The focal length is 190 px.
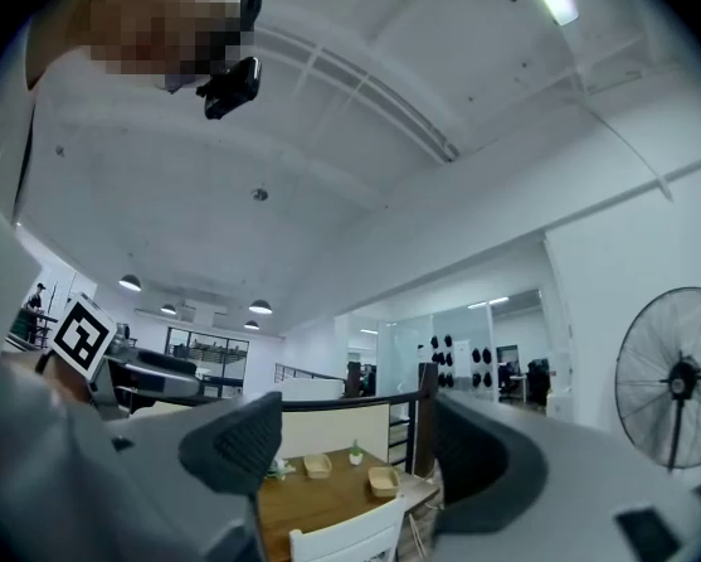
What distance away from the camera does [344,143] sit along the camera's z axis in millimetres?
2066

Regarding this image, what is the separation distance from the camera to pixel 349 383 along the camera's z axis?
8.558ft

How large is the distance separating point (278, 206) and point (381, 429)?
3317 mm

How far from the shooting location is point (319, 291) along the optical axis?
4.206 metres

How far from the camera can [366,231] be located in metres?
3.100

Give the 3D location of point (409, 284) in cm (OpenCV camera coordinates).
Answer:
(67.6, 3.1, 211.6)

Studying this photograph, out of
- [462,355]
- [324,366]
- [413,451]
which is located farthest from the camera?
[324,366]

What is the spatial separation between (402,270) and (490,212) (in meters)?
1.108

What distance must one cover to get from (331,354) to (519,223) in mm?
3740

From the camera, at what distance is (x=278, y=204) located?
299.8 centimetres

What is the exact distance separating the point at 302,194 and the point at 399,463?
138.13 inches

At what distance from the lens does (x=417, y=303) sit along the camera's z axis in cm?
427.0

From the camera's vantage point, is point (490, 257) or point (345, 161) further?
point (345, 161)

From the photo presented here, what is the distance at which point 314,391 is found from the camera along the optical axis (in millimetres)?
2393

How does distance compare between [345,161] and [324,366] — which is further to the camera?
[324,366]

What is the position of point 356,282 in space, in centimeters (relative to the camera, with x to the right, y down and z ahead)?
(9.9, 2.9, 298.6)

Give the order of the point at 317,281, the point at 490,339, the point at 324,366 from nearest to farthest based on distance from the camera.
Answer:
the point at 490,339
the point at 324,366
the point at 317,281

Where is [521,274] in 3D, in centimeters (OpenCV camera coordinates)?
(278.9, -18.0, 247.7)

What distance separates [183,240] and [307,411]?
189.53 inches

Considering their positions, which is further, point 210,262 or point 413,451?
point 210,262

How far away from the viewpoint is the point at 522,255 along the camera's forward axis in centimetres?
251.0

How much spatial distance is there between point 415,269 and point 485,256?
0.729 metres

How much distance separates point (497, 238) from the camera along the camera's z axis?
4.259 feet
